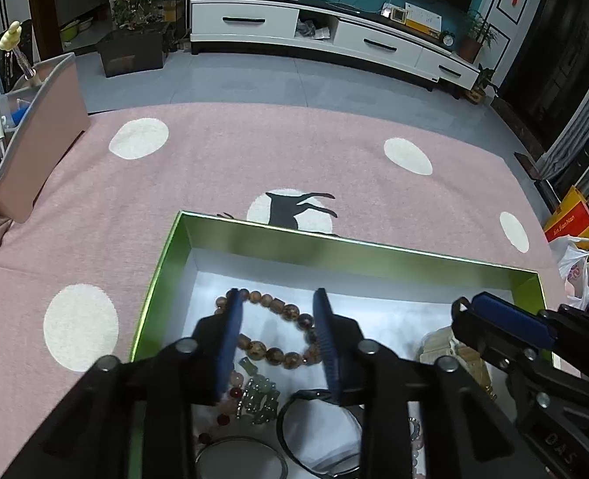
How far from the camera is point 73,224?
17.9 cm

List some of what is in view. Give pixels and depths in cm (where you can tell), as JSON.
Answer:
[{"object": "TV cabinet", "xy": [320, 31], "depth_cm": 126.8}, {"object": "pink cloth", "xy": [232, 160], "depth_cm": 25.0}, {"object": "green box", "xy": [172, 255], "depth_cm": 12.0}, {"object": "black band", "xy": [311, 431]}, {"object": "brown bead bracelet", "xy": [276, 327]}]

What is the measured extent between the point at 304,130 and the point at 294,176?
0.258 feet

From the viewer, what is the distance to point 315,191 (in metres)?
0.249

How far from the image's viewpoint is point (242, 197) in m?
0.230

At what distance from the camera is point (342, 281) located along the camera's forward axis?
0.576 feet

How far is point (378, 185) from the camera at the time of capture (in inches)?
10.67

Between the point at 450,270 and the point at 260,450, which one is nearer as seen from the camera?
the point at 260,450

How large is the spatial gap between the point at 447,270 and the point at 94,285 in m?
0.251

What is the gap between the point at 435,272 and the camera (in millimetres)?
157

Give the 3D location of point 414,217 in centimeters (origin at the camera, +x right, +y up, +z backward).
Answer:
(12.5, 2.2, -25.9)

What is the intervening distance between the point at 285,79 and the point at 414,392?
4.777 ft

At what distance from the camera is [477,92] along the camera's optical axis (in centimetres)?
166.5

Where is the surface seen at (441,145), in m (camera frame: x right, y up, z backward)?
(0.225, 0.138, -0.347)

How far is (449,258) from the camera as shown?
5.62 inches

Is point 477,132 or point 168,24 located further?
point 477,132

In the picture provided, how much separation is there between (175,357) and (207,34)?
1663 mm

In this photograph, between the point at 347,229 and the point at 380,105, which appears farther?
the point at 380,105
